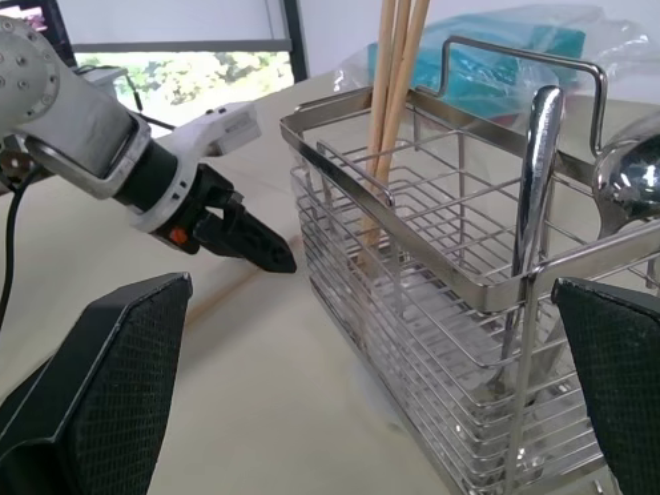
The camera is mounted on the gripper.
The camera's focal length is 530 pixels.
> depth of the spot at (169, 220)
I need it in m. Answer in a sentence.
That's 0.352 m.
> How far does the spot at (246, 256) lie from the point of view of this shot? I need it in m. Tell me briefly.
Roughly 0.384 m from the viewpoint.
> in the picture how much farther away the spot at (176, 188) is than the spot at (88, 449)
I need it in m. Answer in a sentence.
The spot at (176, 188) is farther by 0.281 m.
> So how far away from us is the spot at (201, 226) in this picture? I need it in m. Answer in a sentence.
It's roughly 0.361 m from the lens.
